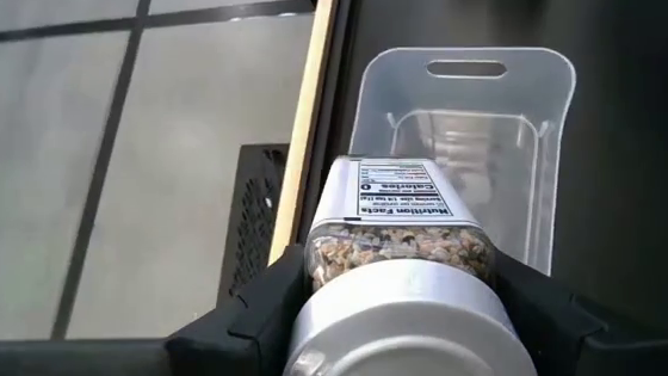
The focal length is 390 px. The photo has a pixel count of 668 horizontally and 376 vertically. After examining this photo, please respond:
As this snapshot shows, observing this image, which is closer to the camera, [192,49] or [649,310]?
[649,310]

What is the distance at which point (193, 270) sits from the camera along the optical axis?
126.3cm

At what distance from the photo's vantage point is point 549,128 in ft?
1.00

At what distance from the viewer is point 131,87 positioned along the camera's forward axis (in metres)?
1.58

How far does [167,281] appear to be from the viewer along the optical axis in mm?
1285

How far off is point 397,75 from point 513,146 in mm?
112

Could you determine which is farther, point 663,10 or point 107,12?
point 107,12

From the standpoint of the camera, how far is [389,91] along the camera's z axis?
1.080 ft

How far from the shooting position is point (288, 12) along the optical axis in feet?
4.70

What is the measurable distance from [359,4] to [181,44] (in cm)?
136.8

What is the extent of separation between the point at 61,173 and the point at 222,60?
80.1 centimetres

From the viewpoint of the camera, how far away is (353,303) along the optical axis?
2.53 inches

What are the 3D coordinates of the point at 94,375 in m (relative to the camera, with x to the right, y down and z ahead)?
(-0.022, 0.018, 0.037)

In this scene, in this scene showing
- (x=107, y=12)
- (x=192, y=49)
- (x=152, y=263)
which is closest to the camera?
(x=152, y=263)

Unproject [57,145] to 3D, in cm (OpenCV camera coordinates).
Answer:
(-113.2, -17.5, 163.8)

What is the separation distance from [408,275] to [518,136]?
0.944 feet

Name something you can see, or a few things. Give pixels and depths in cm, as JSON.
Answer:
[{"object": "white lid", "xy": [409, 331], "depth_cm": 6.2}]

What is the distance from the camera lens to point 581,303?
0.07 m
